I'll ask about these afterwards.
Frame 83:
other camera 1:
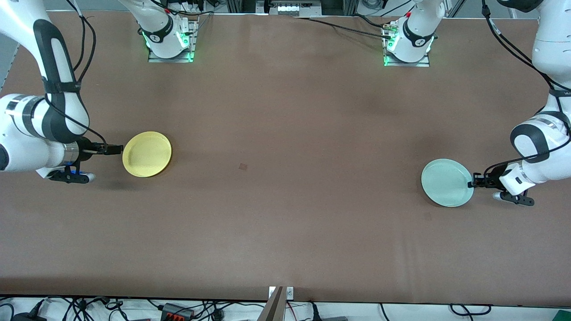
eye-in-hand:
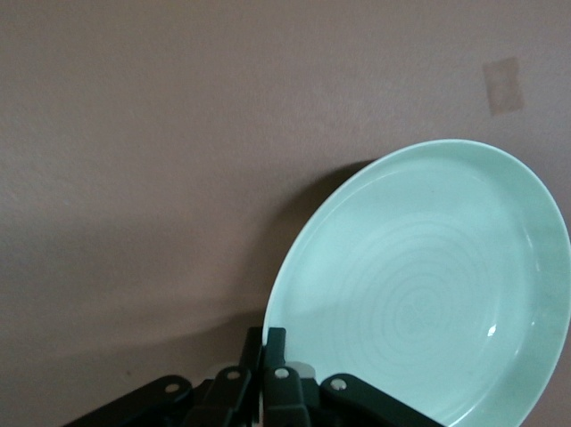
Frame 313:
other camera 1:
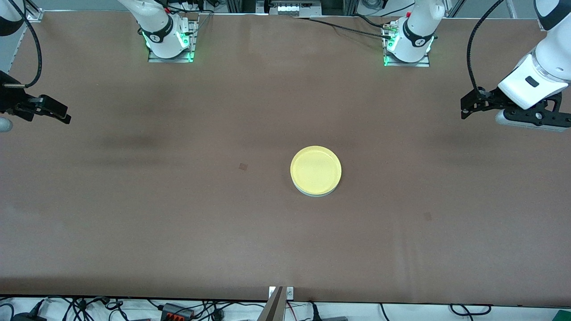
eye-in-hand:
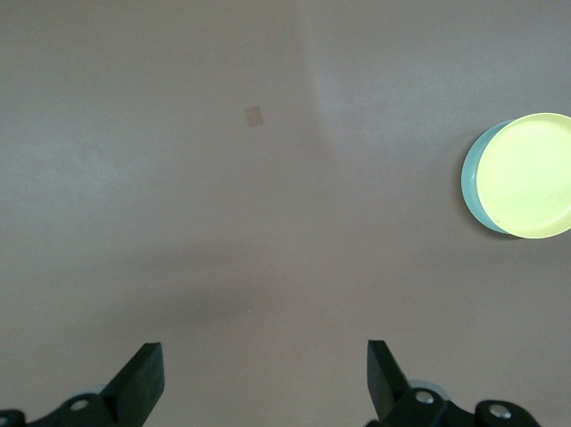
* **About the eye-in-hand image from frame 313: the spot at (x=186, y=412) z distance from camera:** 60.5 centimeters.
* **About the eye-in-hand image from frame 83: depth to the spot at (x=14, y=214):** 14.6 centimeters.
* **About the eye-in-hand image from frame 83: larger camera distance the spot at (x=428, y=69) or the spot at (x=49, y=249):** The spot at (x=428, y=69).
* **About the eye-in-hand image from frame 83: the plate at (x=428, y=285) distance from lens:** 17.9 centimeters.
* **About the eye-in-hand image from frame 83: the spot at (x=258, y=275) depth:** 17.2 centimeters.
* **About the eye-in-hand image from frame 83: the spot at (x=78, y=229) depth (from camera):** 15.3 centimeters.
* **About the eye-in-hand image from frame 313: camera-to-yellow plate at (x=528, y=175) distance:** 52.7 centimeters.
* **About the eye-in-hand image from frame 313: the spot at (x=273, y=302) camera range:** 57.5 centimeters.
